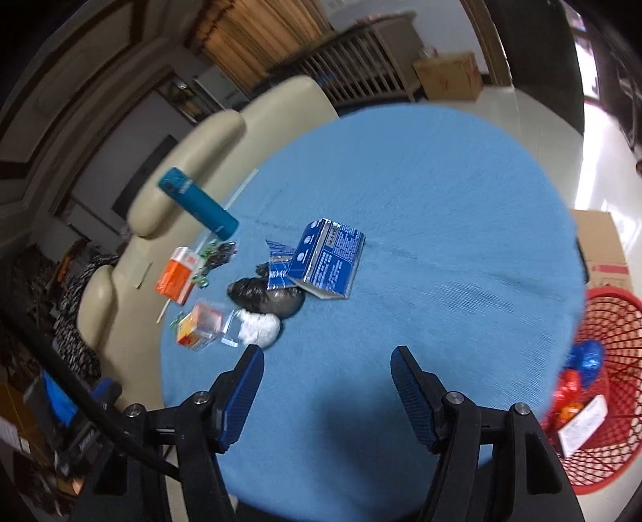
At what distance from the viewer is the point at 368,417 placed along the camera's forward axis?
201 mm

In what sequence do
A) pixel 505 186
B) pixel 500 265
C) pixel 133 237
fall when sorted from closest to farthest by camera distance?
pixel 500 265, pixel 505 186, pixel 133 237

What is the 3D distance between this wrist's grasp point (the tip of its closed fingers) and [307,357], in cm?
15.2

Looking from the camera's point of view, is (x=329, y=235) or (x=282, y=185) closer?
(x=329, y=235)

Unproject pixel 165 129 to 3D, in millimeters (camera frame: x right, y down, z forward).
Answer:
(-2583, -2492, 2797)

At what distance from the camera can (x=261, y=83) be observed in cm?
270.0

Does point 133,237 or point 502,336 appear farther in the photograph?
point 133,237

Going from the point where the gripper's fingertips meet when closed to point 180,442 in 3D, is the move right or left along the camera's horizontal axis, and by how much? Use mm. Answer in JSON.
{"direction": "left", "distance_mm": 44}

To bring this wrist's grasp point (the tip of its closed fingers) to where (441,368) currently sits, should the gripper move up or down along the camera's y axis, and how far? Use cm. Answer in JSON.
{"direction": "down", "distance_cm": 3.9}

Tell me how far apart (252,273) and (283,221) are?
117 mm

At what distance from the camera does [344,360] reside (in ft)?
0.81

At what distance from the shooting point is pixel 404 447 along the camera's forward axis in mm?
169

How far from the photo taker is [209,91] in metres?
2.78

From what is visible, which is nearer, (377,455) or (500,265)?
(377,455)

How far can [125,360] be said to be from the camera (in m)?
0.66

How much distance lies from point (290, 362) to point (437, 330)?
0.17m

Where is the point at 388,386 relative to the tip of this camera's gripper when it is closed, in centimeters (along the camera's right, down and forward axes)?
(5.7, 5.9, 7.8)

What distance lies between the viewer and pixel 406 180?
329mm

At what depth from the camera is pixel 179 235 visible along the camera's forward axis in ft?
2.31

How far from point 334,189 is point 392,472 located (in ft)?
1.37

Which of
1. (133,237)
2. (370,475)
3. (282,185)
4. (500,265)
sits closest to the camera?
(370,475)

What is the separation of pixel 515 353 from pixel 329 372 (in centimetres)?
18.6

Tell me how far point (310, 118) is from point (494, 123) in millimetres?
1282

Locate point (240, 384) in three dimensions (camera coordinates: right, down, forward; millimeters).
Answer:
(-32, 39, 85)

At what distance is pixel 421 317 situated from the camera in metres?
0.22

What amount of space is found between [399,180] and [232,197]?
554mm

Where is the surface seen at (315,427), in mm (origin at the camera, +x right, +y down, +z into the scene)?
(-9, 148, 221)
